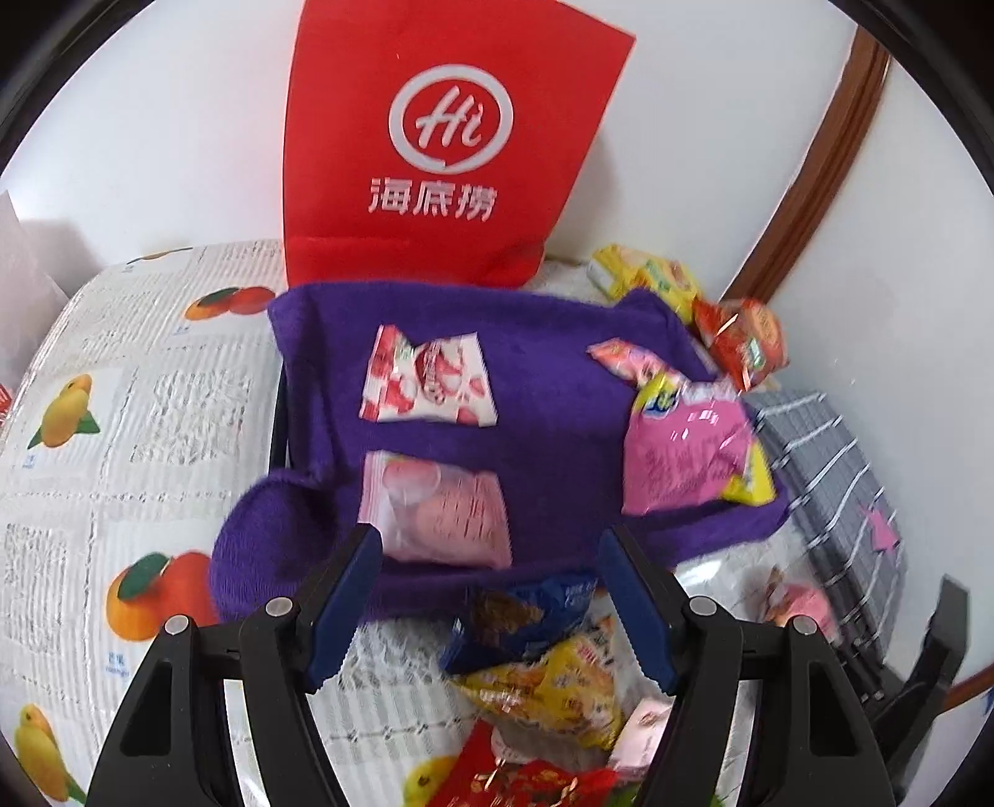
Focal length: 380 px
[request] In terms of depth, which comes first from the camera: the yellow packet at (564, 693) or the purple towel? Tell me briefly.
[reply] The yellow packet, by the look of it.
[request] real length of the red-and-white candy packet at (436, 379)? A rough figure will do. Tell me briefly.
[reply] Somewhere around 75 millimeters.
